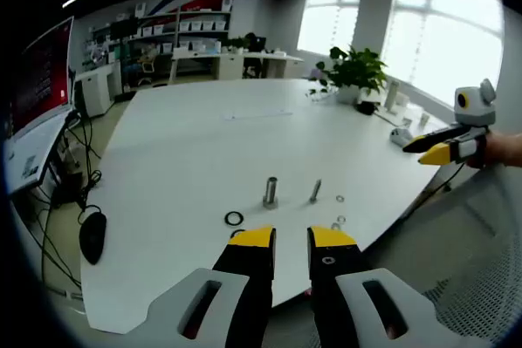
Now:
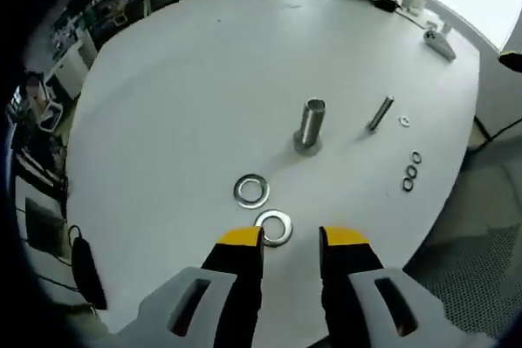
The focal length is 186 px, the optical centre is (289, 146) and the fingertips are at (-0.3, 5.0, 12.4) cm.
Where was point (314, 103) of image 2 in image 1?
[271, 179]
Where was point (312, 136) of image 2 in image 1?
[271, 198]
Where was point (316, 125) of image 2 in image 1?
[272, 191]
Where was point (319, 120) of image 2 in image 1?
[273, 189]
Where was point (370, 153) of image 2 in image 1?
[309, 213]
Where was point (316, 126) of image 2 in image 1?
[272, 192]
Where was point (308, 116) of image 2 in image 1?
[269, 186]
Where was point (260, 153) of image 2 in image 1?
[243, 203]
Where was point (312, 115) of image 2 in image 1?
[271, 185]
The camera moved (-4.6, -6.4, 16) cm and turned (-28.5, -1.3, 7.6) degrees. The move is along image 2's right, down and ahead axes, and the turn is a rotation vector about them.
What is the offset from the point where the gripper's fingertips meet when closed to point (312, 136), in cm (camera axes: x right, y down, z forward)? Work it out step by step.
In image 1: (271, 198)
Lens distortion: small
Without the rotation = (271, 198) rotated by (28.5, 1.3, -7.6) degrees = (276, 105)
Shift in x = 276 − 312 = -36 px
Pixels from centre = 276 − 289 = -13 px
Depth = (focal length × move right − pixels from centre × move ahead) / shift = (186 × (-4.6) − (-13) × 16) / (-36) = (-855.6 − (-208)) / (-36) = -647.6 / (-36) = 18.0 cm
Right of the camera = (x − centre x) × depth / focal length = (312 − 289) × 18.0 / 186 = 2.2 cm
Down from the camera = (y − centre y) × depth / focal length = (136 − 146) × 18.0 / 186 = -1.0 cm
From the fingertips = (right, down, depth) − fingertips = (2.2, -1.0, 18.0) − (-0.3, 5.0, 12.4) = (2.5, -6.0, 5.6) cm
If I closed now, would that point be between the fingertips? no
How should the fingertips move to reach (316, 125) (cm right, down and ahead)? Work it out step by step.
In image 1: (272, 191)
Lens distortion: small
Without the rotation = (272, 191) rotated by (28.5, 1.3, -7.6) degrees = (276, 98)
Shift in x = 276 − 316 = -40 px
Pixels from centre = 276 − 289 = -13 px
Depth = (focal length × move right − pixels from centre × move ahead) / shift = (186 × (-4.6) − (-13) × 16) / (-40) = (-855.6 − (-208)) / (-40) = -647.6 / (-40) = 16.2 cm
Right of the camera = (x − centre x) × depth / focal length = (316 − 289) × 16.2 / 186 = 2.4 cm
Down from the camera = (y − centre y) × depth / focal length = (125 − 146) × 16.2 / 186 = -1.8 cm
From the fingertips = (right, down, depth) − fingertips = (2.4, -1.8, 16.2) − (-0.3, 5.0, 12.4) = (2.7, -6.8, 3.8) cm
If I closed now, would that point be between the fingertips? no
